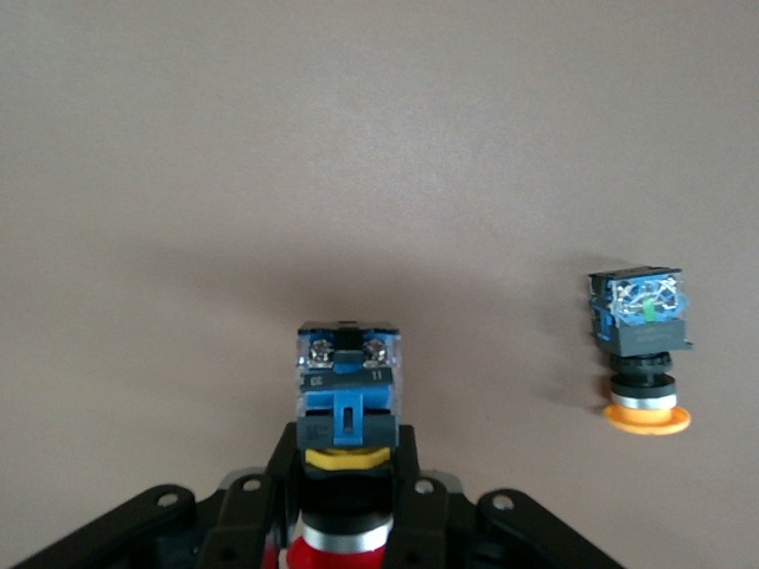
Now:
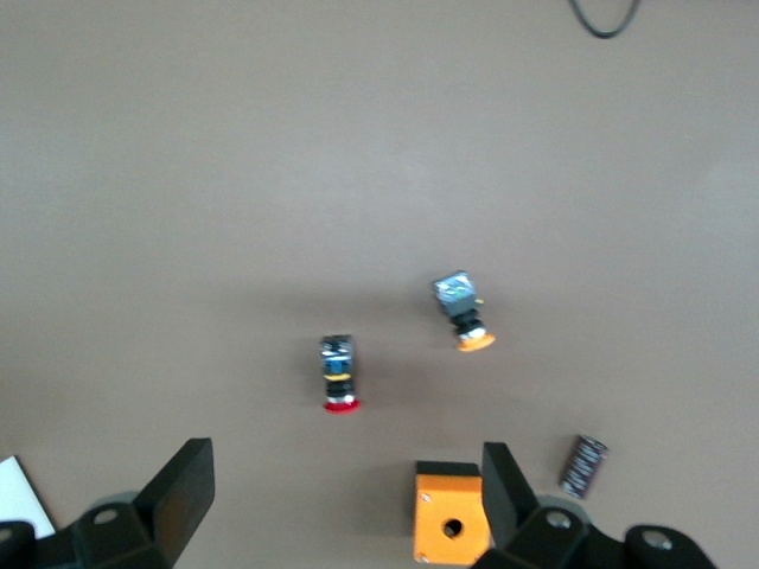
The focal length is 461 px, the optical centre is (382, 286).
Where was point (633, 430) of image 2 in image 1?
out of view
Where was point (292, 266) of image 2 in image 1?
[319, 170]
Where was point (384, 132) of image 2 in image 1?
out of view
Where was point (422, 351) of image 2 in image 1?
[526, 403]
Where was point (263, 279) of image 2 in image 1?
[255, 181]
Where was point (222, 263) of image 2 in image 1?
[180, 128]
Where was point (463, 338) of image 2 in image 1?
[625, 404]
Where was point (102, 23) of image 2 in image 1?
out of view
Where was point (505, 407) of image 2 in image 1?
[647, 543]
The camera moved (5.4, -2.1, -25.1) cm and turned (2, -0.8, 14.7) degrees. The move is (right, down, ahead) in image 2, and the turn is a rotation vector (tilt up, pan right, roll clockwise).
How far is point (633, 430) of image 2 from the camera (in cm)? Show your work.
Match in image 1: out of view, so can't triangulate
Depth ≈ 50.7 cm
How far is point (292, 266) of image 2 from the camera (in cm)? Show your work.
Match in image 1: (319, 170)
Lens distortion: small
With the camera's turn undone = (319, 170) rotated by (-2, 0.8, -14.7) degrees = (301, 206)
Disparity in y = 206 - 266 = -60 px
Pixels from centre = 206 - 286 = -80 px
Depth = (focal length * move down - pixels from centre * move ahead) / disparity = (461 * (-2.1) - (-80) * (-25.1)) / (-60) = (-968.1 - 2008) / (-60) = -2976.1 / (-60) = 49.6 cm
